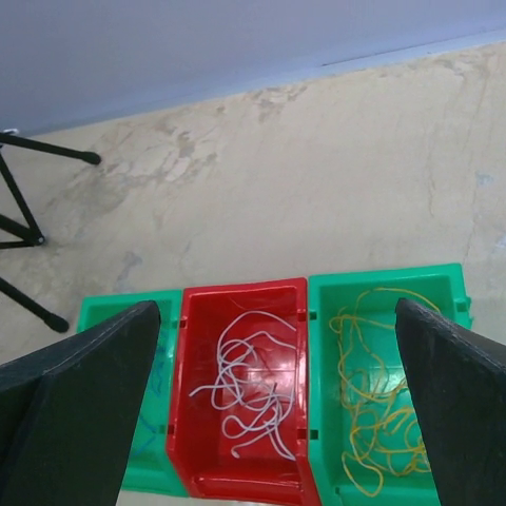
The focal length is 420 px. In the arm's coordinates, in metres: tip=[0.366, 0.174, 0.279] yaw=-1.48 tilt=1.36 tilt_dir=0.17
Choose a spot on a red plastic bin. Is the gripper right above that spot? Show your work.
Red plastic bin: pixel (261, 477)
Going straight down, the gripper lands at: (381, 402)
Gap right in the picture ≈ -0.100 m
Gap up in the picture ≈ -0.057 m
Picture right, in the arm's axes = (cos(yaw), sin(yaw)) = (cos(-1.48), sin(-1.48)) = (0.091, -0.996)
Picture up, in the arm's axes = (-sin(yaw), cos(yaw)) = (0.996, 0.091)
Move = gap right × picture right + gap up × picture up = -0.100 × (0.091, -0.996) + (-0.057) × (0.996, 0.091) = (-0.066, 0.094) m
Target = tip + move = (0.366, 0.174) + (-0.066, 0.094) = (0.300, 0.268) m
Length of the move = √((-0.066)² + 0.094²) = 0.115 m
Lined up (within 0.02 m)? 0.115 ≥ 0.02, so no
